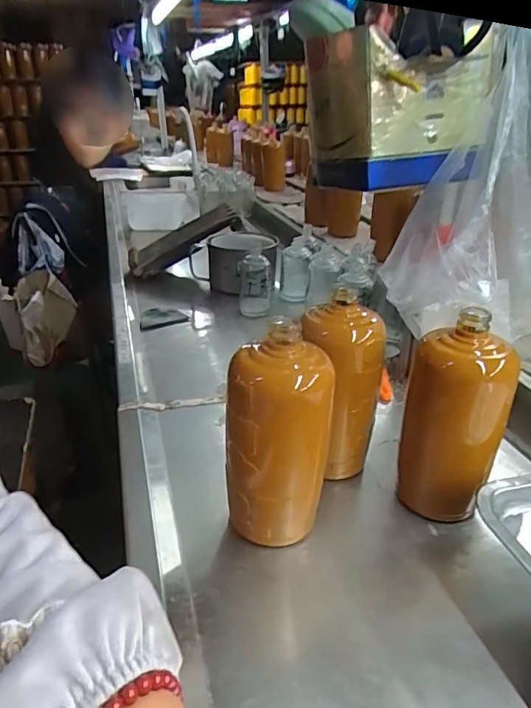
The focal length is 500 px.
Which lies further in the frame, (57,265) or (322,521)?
(57,265)

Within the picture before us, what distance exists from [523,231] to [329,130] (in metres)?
0.219

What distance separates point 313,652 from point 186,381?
1.442 ft

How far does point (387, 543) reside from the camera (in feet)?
1.441

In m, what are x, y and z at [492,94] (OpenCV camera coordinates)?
(0.212, -0.243, 0.466)

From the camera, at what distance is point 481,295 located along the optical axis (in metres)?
0.435

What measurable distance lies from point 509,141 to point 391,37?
143 millimetres

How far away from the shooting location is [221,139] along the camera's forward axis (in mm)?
2472

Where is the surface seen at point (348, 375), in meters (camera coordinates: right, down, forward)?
(0.074, 0.019, 0.443)

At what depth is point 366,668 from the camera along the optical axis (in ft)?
1.084

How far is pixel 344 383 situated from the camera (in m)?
0.446

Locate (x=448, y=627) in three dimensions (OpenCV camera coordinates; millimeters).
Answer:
(134, 201, 367)

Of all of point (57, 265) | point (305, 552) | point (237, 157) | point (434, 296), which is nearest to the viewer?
point (305, 552)

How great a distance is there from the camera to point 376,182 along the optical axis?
47.7 centimetres

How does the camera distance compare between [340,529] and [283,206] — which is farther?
[283,206]

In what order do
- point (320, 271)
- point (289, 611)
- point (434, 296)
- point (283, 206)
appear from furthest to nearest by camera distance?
point (283, 206) → point (320, 271) → point (434, 296) → point (289, 611)

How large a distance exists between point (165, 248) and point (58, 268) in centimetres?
39.7

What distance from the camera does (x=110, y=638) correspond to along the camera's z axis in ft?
0.750

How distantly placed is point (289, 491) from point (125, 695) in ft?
0.664

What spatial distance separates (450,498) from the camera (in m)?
0.446

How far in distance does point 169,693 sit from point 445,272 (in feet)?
1.260

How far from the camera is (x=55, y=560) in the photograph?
0.265 meters

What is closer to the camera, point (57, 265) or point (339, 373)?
point (339, 373)
